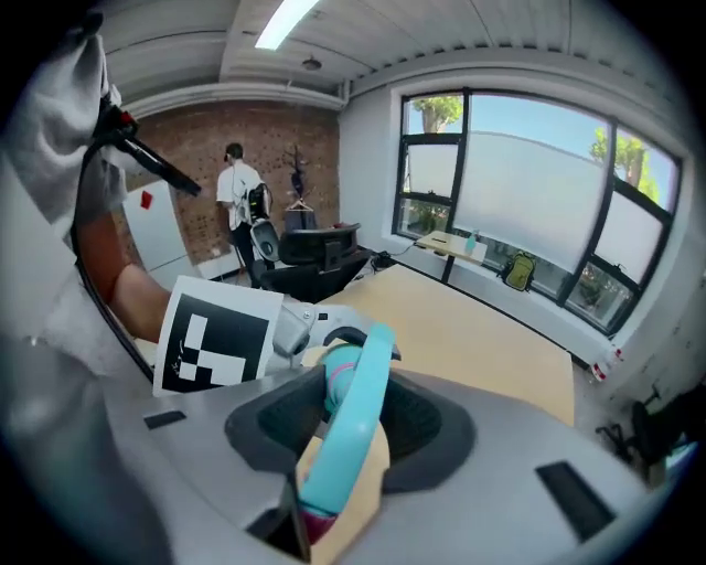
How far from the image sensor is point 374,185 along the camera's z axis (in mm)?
2354

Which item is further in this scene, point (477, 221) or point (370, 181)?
point (370, 181)

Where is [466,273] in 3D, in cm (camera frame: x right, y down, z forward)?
(139.0, -15.3, 179.8)

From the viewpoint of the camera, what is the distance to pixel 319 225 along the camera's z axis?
2976 mm

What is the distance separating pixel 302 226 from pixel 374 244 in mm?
1242

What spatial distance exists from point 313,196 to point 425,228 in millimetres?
1921

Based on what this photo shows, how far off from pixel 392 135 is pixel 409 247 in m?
1.64

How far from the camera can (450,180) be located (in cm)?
176.7

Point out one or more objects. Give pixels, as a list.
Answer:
- person [238, 187]

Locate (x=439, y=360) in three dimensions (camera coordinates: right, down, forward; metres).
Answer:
(0.270, 0.228, 0.453)

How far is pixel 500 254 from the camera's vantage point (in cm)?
165.6

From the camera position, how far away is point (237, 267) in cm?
230.5

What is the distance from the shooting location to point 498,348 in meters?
0.47

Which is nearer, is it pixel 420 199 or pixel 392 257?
pixel 420 199

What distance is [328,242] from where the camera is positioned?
22.11 inches

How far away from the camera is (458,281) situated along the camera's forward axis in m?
1.91

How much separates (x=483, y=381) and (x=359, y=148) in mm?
3097
